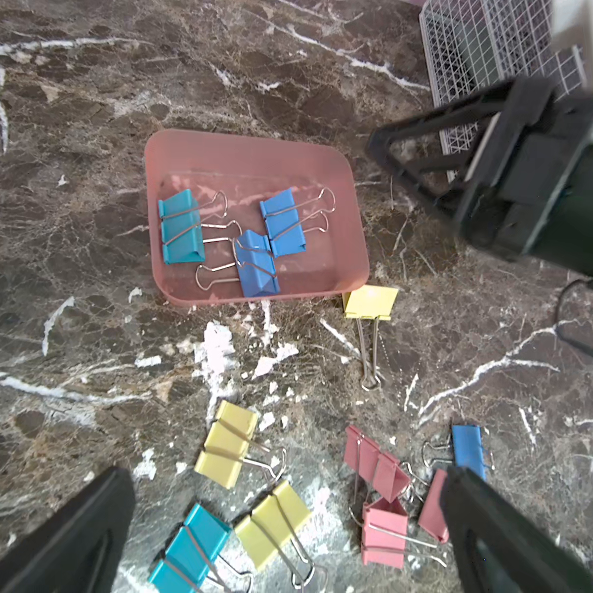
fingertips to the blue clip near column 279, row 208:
246 mm.
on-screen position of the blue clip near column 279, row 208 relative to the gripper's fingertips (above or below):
Above.
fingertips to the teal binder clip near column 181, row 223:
224 mm.
